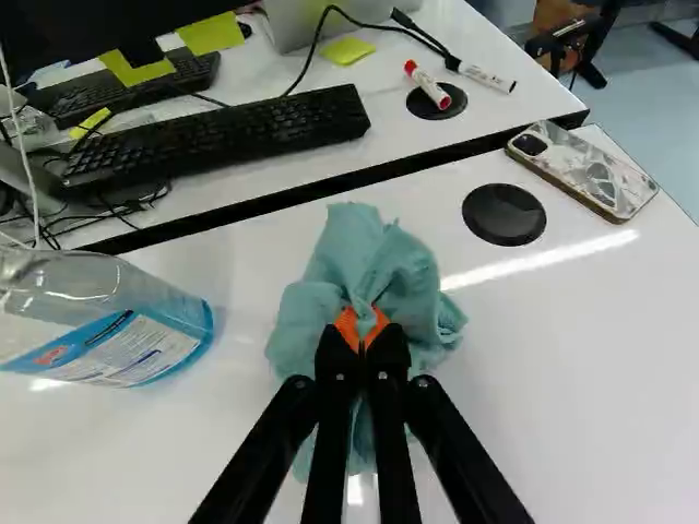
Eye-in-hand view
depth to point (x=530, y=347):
23 cm
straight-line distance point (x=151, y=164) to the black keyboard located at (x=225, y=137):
11 cm
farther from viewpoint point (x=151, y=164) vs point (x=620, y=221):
Point (x=151, y=164)
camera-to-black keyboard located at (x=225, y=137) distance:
36 cm
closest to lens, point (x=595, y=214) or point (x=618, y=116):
Point (x=595, y=214)
